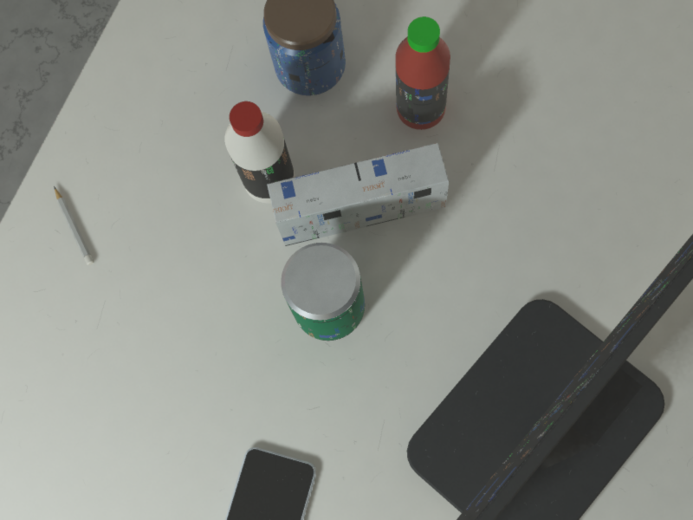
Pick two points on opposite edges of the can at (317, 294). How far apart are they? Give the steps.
Real size ≈ 7.2 cm
Edges: (290, 308), (359, 274)
Size in the image = √((359 - 290)² + (308 - 274)²) = 77 px
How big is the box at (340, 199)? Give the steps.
Real size ≈ 17.3 cm
Edges: (274, 215), (446, 174)
Size in the image = √((446 - 274)² + (215 - 174)²) = 177 px
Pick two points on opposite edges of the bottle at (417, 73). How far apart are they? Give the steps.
Real size ≈ 5.0 cm
Edges: (396, 73), (448, 73)
Size in the image = 448 - 396 = 52 px
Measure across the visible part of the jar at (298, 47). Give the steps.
Real size ≈ 7.9 cm
Edges: (268, 47), (343, 47)
Size in the image = 343 - 268 = 75 px
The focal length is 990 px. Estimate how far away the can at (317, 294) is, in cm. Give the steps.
Distance from the camera = focal length · real size / size in the image = 990 · 7.2 / 77 = 92.6 cm
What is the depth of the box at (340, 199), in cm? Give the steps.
Distance from the camera = focal length · real size / size in the image = 990 · 17.3 / 177 = 96.8 cm
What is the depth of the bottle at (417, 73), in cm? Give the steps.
Distance from the camera = focal length · real size / size in the image = 990 · 5.0 / 52 = 95.2 cm
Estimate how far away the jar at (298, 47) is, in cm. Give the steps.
Distance from the camera = focal length · real size / size in the image = 990 · 7.9 / 75 = 104.3 cm
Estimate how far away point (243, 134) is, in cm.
90.4
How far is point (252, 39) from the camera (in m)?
1.10
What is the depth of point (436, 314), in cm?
100.8
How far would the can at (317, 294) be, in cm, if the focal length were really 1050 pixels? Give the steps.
Distance from the camera = focal length · real size / size in the image = 1050 · 7.2 / 77 = 98.2 cm
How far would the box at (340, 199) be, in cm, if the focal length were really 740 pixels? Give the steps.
Distance from the camera = focal length · real size / size in the image = 740 · 17.3 / 177 = 72.3 cm
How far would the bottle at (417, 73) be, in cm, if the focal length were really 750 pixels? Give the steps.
Distance from the camera = focal length · real size / size in the image = 750 · 5.0 / 52 = 72.1 cm
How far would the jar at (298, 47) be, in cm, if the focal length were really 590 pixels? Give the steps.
Distance from the camera = focal length · real size / size in the image = 590 · 7.9 / 75 = 62.1 cm
